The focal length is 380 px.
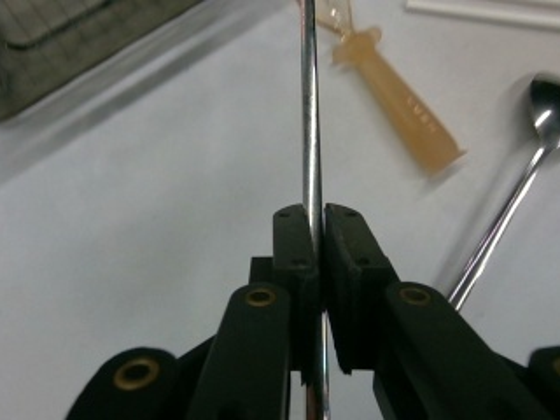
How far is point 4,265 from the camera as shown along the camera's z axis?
0.165 metres

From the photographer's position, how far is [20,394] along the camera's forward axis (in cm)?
15.6

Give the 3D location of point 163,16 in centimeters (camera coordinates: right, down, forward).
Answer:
(-5.6, -9.3, 18.2)

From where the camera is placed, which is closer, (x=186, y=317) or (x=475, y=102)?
(x=186, y=317)

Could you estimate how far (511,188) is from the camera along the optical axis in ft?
0.607

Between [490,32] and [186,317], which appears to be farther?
[490,32]

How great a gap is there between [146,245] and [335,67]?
0.126 meters

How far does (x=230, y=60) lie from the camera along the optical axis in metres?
0.189

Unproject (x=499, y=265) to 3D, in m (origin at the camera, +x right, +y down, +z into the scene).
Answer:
(0.104, 0.026, 0.178)

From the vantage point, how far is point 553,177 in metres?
0.187

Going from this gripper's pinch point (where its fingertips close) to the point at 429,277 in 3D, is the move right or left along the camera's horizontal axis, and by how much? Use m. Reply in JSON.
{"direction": "right", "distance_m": 0.059}

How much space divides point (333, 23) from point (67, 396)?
0.213 meters

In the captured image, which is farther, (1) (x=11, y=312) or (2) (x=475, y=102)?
(2) (x=475, y=102)

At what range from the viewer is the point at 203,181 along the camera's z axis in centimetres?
17.7

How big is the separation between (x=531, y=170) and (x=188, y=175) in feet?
0.552

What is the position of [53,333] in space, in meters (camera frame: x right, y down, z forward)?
(-0.096, 0.052, 0.161)

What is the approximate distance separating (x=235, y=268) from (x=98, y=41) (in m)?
0.118

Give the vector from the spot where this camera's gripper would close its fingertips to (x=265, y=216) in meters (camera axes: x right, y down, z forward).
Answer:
(-0.017, -0.005, 0.063)

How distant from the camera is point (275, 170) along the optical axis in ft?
0.591

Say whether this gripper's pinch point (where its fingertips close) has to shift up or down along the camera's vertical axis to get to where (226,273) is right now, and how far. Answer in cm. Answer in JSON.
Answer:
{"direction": "down", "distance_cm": 2.1}

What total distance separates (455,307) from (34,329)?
18.6 cm

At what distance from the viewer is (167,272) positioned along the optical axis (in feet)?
0.553

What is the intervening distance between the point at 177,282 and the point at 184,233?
0.022m

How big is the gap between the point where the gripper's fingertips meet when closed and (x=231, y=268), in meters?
0.068

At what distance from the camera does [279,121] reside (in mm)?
185
